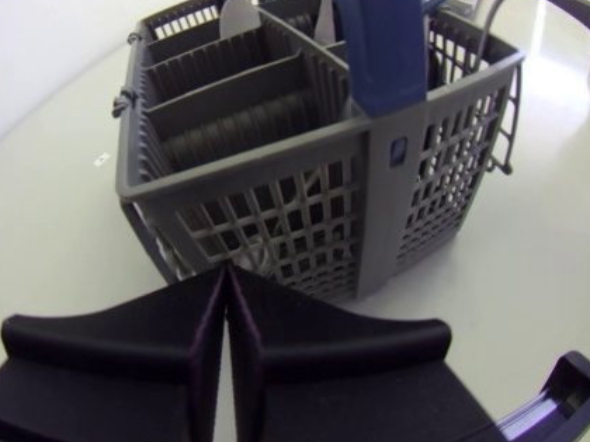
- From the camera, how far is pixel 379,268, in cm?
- 15.0 cm or so.
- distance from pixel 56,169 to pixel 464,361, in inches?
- About 16.6 in.
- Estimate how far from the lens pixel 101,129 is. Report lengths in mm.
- Maybe 328 mm.
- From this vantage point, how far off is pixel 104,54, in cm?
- Depth: 53.3 cm.
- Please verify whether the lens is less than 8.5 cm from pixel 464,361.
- Nope
